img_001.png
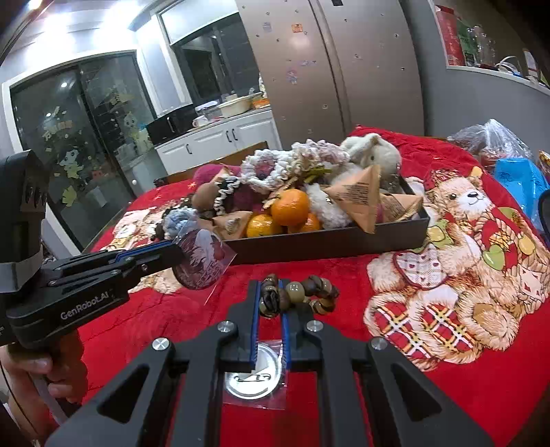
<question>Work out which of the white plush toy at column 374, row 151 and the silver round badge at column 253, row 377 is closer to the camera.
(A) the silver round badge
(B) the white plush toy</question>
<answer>(A)</answer>
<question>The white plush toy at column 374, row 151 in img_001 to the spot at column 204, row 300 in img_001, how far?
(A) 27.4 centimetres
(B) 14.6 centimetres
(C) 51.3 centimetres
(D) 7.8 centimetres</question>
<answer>(A)</answer>
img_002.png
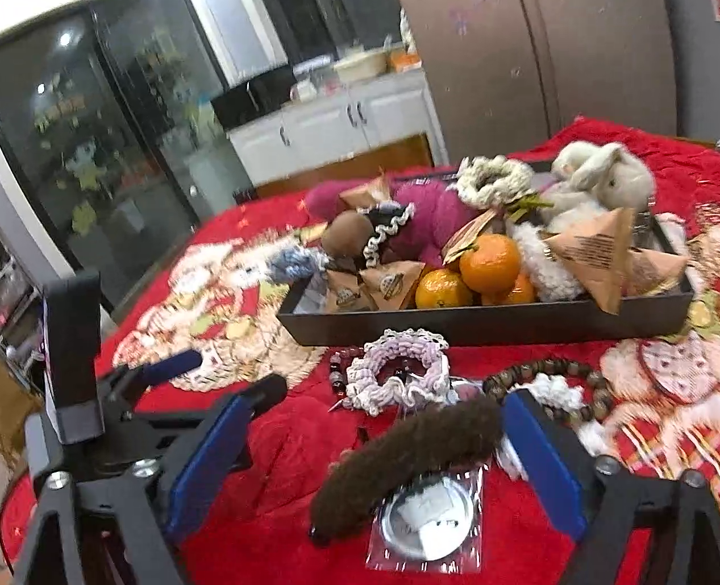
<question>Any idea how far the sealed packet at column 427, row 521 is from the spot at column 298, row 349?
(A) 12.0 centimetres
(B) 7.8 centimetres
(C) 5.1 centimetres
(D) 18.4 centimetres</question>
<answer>(D)</answer>
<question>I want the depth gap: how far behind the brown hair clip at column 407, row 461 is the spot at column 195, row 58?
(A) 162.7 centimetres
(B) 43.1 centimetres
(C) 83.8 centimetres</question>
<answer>(A)</answer>
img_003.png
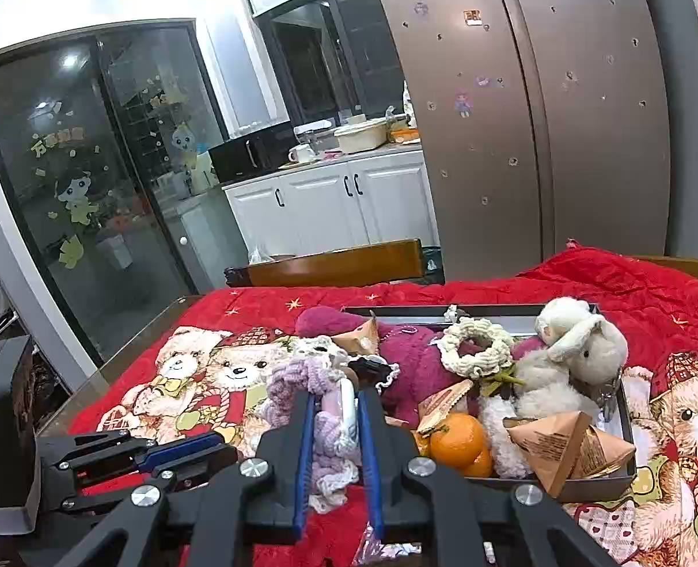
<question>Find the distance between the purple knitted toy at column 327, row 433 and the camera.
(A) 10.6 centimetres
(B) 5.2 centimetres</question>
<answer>(A)</answer>
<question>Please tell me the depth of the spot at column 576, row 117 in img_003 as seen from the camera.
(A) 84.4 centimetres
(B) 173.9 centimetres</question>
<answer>(A)</answer>
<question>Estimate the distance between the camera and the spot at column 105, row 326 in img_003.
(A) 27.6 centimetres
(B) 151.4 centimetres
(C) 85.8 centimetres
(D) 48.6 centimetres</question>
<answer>(B)</answer>
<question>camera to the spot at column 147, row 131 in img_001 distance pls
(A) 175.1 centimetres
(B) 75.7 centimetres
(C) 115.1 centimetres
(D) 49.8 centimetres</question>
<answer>(A)</answer>
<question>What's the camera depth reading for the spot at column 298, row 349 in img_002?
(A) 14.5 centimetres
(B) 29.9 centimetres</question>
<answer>(B)</answer>
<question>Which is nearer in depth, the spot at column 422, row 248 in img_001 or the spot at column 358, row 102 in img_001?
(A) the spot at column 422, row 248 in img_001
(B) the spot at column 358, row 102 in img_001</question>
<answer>(A)</answer>
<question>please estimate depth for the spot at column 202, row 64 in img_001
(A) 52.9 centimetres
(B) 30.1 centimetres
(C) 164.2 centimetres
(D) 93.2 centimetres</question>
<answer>(C)</answer>
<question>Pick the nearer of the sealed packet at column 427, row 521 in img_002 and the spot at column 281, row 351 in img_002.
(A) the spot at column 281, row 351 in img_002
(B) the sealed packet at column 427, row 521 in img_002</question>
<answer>(B)</answer>
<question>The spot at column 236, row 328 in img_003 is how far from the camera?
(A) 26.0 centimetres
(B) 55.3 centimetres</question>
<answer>(B)</answer>
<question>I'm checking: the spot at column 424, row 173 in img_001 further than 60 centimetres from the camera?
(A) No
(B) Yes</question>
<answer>(A)</answer>
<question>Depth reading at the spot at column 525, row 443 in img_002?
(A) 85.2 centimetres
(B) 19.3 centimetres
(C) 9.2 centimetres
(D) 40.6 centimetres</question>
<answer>(C)</answer>
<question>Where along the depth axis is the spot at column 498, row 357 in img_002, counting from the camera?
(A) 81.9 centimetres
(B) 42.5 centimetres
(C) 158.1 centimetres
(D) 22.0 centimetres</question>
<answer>(D)</answer>
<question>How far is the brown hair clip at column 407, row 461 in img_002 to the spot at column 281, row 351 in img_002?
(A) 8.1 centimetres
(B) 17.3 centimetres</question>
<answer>(B)</answer>
